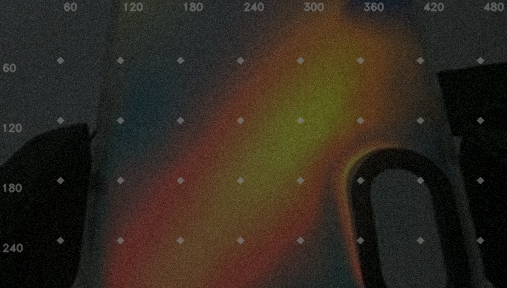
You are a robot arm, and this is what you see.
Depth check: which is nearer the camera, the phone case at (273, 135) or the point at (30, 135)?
The phone case at (273, 135).
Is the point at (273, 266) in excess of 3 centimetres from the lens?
Yes.
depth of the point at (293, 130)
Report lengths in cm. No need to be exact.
9 centimetres.
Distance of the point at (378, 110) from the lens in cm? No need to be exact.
9 centimetres.
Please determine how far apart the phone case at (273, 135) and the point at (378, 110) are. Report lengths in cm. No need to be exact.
2 centimetres.
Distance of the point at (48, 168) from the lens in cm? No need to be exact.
8 centimetres.
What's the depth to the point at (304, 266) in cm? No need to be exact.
8 centimetres.
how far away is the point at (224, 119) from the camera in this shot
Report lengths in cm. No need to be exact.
9 centimetres.
